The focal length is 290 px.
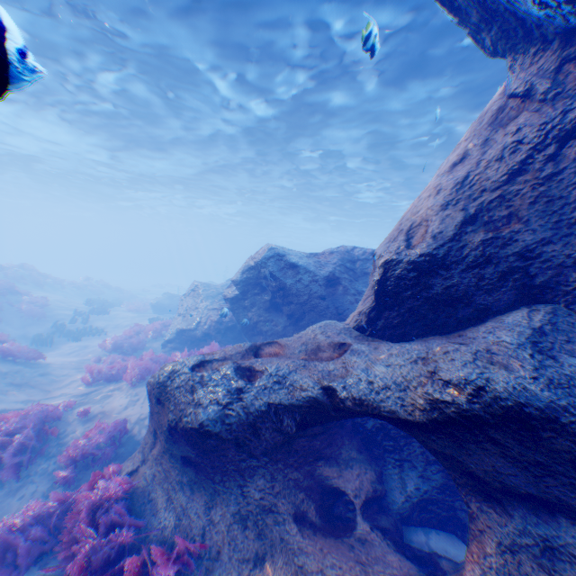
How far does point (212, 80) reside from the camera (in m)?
13.0

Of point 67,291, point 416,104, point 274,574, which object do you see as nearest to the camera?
point 274,574

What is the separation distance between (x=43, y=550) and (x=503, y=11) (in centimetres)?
1088

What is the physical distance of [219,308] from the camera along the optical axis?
499 inches

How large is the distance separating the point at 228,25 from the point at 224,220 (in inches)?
1697

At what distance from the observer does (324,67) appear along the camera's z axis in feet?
37.7

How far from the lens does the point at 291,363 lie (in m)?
4.88

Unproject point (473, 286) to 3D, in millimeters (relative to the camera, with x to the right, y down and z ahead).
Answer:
(2594, -19, 4020)

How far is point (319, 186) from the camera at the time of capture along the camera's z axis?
26.9 m

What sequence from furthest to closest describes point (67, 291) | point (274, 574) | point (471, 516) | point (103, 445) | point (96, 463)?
1. point (67, 291)
2. point (103, 445)
3. point (96, 463)
4. point (274, 574)
5. point (471, 516)

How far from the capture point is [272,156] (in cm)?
2086

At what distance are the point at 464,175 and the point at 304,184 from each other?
934 inches

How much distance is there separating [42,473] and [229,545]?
16.1 ft

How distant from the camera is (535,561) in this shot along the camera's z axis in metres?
3.16

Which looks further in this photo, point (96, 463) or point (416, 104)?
point (416, 104)

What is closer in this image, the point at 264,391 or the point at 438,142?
the point at 264,391

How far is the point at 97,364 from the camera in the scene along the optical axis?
34.0 feet

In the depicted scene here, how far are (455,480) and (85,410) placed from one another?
8711 millimetres

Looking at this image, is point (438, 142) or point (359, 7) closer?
point (359, 7)

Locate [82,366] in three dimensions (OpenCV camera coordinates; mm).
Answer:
(-8652, 3313, 12117)

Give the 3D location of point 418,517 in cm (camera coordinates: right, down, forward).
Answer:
(225, 396, 498)

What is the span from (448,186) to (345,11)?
8319 mm

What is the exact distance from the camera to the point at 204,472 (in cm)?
484
